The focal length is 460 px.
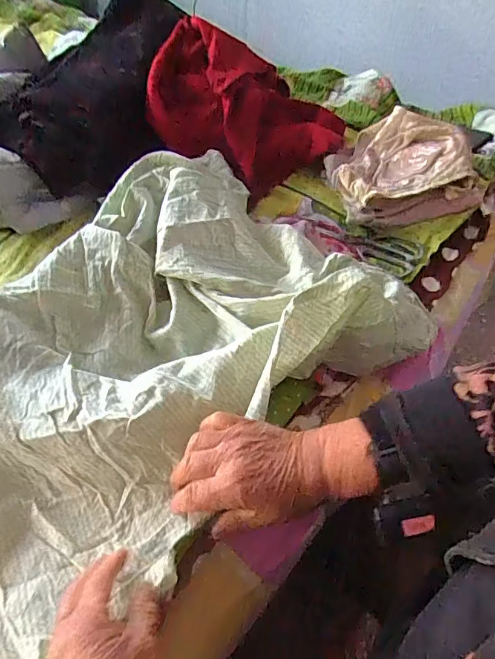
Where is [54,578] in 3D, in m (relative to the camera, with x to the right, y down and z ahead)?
(-0.166, 0.216, 0.389)

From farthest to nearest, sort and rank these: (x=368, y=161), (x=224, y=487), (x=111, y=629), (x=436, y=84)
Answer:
(x=436, y=84), (x=368, y=161), (x=224, y=487), (x=111, y=629)

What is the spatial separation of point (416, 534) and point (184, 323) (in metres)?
0.31

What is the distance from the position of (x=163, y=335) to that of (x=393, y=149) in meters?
0.45

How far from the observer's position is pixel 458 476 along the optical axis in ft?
1.10

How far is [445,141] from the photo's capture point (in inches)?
26.08

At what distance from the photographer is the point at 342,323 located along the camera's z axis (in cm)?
46.7

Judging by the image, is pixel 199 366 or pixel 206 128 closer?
pixel 199 366

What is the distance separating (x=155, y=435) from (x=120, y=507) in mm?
73

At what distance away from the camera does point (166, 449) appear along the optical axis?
43.0 cm

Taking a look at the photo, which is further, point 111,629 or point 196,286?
point 196,286

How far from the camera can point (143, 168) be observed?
2.037 feet

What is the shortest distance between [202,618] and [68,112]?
705 mm

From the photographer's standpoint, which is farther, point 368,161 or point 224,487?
point 368,161

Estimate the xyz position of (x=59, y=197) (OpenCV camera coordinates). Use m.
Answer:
(-0.287, -0.201, 0.706)

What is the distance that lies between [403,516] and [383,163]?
0.53 metres

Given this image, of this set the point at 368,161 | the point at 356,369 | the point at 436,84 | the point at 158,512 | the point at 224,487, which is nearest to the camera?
the point at 224,487

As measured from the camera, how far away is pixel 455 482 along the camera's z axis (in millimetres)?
337

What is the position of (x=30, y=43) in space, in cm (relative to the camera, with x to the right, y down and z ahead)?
(-39.6, -52.1, 85.6)

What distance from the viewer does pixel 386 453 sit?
0.35m

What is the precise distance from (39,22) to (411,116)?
4.193ft

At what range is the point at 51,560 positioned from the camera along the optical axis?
40.0 centimetres

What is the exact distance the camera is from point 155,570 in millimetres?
378
